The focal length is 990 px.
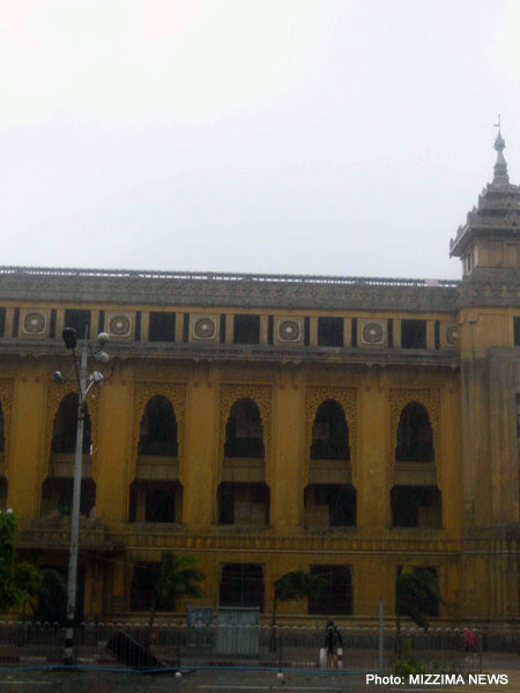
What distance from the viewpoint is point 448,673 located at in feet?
80.7

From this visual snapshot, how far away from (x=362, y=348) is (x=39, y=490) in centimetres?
1584

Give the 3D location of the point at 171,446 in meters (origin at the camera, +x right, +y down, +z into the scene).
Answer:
(-4.08, 4.61, 45.53)

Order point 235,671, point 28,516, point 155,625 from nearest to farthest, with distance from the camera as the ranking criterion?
point 235,671 → point 155,625 → point 28,516

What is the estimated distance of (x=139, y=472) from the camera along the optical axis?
147ft

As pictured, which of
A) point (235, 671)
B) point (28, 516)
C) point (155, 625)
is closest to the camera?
point (235, 671)

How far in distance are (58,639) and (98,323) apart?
19.0 m

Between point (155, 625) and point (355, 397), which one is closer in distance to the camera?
point (155, 625)

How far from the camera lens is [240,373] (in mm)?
45000

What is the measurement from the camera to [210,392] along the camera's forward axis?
4500 centimetres

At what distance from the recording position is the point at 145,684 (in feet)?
79.5

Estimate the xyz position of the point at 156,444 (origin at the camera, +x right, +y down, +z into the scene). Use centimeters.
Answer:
(-478, 452, 4569)

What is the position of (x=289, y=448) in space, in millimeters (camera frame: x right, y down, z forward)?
(1330, 4614, 44562)

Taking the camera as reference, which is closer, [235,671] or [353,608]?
[235,671]

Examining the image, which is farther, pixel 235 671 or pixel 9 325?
pixel 9 325

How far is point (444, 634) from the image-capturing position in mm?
31859

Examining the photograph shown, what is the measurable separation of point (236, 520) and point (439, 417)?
10421mm

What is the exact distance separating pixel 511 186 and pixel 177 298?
1748cm

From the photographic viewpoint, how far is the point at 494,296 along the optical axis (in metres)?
44.6

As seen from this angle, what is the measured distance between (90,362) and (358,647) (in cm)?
1791

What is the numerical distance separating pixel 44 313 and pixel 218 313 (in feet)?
26.4

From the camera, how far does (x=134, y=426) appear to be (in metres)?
44.8

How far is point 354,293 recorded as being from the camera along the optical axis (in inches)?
1805
